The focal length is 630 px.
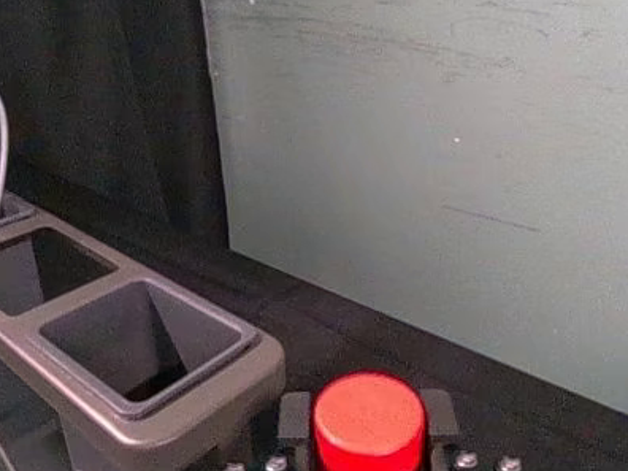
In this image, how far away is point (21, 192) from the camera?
0.735m

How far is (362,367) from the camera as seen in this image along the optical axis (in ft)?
1.456

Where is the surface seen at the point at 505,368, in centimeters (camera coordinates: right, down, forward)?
(13.2, 9.1, 43.7)

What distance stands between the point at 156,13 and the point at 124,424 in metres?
0.806

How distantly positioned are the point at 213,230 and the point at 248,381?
33.68 inches

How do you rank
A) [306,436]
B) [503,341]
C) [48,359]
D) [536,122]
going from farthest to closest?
[503,341] → [536,122] → [48,359] → [306,436]

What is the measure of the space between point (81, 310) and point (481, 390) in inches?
11.14

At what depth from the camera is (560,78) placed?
2.066 feet

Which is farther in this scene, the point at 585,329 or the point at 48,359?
the point at 585,329

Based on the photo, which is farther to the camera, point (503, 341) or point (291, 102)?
point (291, 102)

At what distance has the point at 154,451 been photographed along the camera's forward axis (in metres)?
0.171

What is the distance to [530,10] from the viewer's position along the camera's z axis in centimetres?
62.0

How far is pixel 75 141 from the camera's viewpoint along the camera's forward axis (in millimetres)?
925

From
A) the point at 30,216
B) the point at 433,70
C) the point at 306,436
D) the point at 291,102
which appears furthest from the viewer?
the point at 291,102

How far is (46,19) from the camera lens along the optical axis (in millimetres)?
834

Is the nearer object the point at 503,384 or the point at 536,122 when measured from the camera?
the point at 503,384

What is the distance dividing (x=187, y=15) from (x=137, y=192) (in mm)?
293

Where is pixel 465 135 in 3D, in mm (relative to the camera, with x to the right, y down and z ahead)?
(178, -118, 725)

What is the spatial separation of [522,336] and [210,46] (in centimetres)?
60.8

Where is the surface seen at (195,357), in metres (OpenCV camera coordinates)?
(-0.044, 0.045, 0.236)

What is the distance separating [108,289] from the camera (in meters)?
0.236

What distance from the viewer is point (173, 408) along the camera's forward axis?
0.182 meters

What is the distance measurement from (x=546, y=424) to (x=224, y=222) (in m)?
0.730
